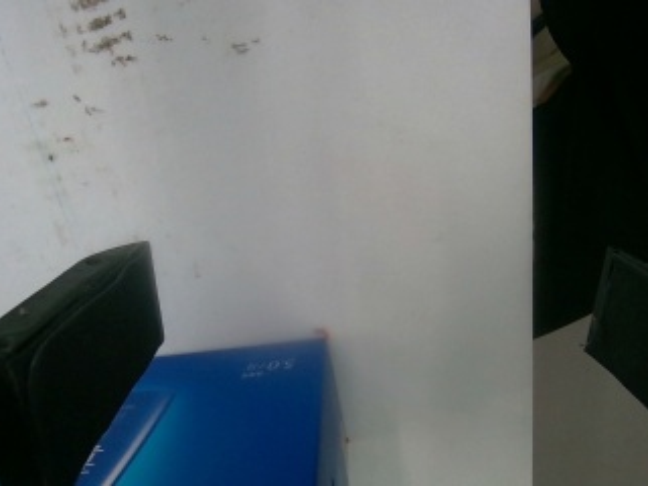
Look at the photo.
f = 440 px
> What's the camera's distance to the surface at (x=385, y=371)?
The surface at (x=385, y=371) sits 32 centimeters from the camera.
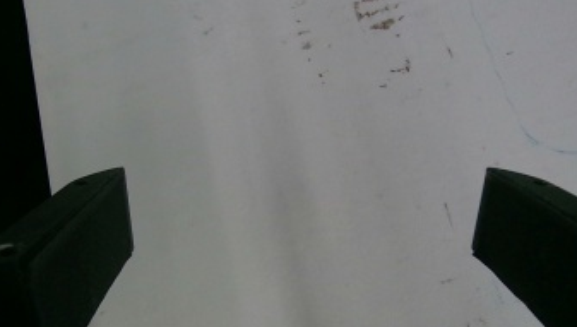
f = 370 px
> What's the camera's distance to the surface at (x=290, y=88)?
The surface at (x=290, y=88) sits 24 centimeters from the camera.
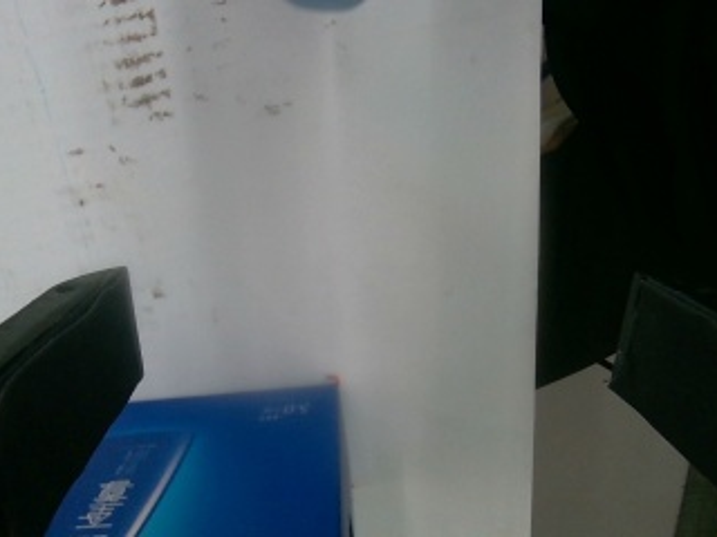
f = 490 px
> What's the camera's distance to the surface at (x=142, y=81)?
The surface at (x=142, y=81) sits 28 centimeters from the camera.
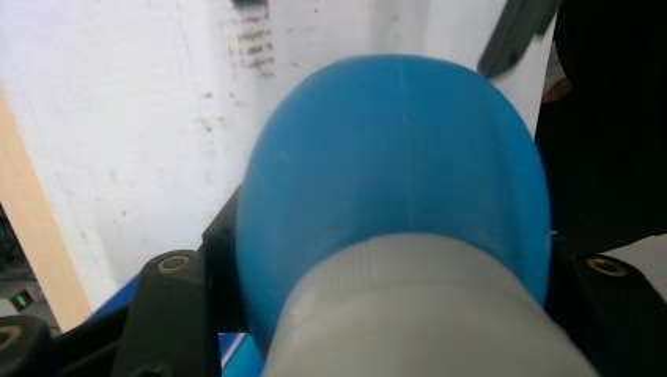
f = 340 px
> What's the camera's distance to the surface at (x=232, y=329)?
The surface at (x=232, y=329) sits 9 centimeters from the camera.
